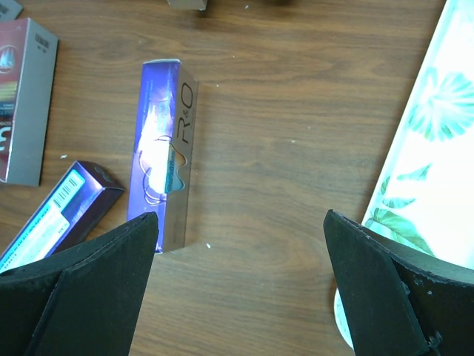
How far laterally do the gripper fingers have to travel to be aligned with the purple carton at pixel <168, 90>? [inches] Probably 2.8in left.
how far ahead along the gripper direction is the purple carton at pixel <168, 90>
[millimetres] 167mm ahead.
